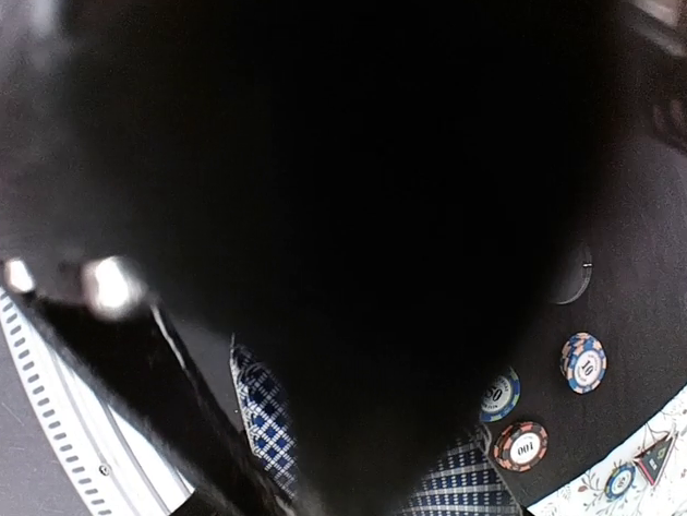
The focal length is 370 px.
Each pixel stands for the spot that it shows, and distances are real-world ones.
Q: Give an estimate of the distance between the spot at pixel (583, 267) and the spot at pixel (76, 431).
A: roughly 43.3 centimeters
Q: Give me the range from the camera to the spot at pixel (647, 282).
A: roughly 25.4 centimeters
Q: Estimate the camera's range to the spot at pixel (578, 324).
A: roughly 25.1 centimeters
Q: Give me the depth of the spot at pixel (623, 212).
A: roughly 25.7 centimeters
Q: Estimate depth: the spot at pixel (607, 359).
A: roughly 25.0 centimeters
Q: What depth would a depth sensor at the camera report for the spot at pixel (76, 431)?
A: roughly 22.9 centimeters
